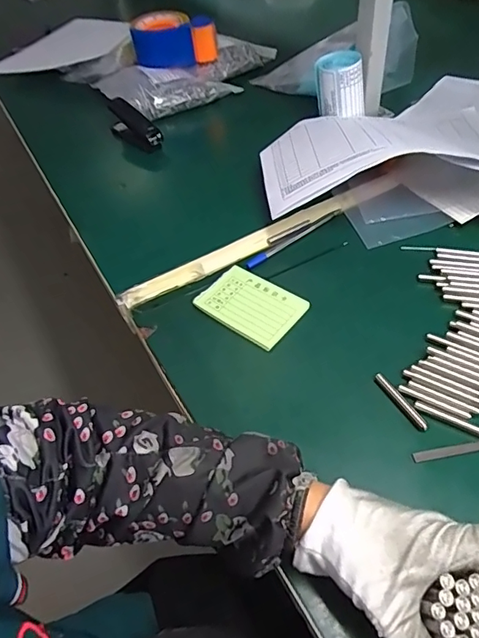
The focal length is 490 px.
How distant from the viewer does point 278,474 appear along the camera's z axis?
0.297 metres

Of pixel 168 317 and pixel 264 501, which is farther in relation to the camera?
pixel 168 317

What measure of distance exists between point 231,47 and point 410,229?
21.45 inches

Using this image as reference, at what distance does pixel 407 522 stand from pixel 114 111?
2.437ft

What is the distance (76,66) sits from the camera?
90.7 cm

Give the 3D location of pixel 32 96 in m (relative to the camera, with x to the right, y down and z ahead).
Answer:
(-0.429, -0.465, 1.012)

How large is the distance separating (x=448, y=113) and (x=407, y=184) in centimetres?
14.1

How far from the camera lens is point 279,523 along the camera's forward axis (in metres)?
0.289

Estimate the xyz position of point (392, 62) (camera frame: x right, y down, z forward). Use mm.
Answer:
(231, -386, 715)

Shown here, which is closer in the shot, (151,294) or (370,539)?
(370,539)

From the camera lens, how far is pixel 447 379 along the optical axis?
1.326ft

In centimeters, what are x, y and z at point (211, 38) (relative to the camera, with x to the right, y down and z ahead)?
(-4.6, -46.6, 79.5)

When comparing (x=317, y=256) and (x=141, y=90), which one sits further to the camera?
(x=141, y=90)

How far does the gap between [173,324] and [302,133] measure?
1.159ft

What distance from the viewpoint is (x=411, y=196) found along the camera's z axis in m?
0.587

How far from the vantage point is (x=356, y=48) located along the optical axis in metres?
0.652

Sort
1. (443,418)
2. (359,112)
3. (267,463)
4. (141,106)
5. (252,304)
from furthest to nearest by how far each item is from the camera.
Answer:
(141,106)
(359,112)
(252,304)
(443,418)
(267,463)

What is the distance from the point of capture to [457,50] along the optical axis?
3.455 ft

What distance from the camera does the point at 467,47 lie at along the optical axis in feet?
3.410

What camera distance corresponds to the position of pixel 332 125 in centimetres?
66.5

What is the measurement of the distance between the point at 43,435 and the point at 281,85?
74.5 cm

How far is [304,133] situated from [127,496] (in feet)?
1.771

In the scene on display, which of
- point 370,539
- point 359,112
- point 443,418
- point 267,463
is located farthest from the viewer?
point 359,112
